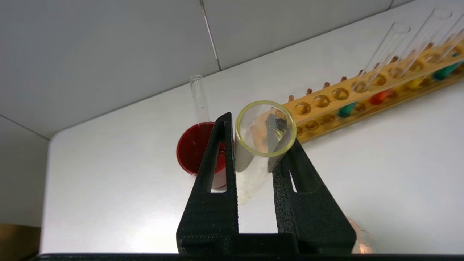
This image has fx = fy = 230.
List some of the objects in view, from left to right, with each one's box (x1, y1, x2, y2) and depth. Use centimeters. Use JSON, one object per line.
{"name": "red cup", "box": [177, 122, 226, 189], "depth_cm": 36.1}
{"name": "wooden test tube rack", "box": [283, 45, 464, 143], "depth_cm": 32.5}
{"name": "glass test tube", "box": [338, 22, 411, 118], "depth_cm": 24.7}

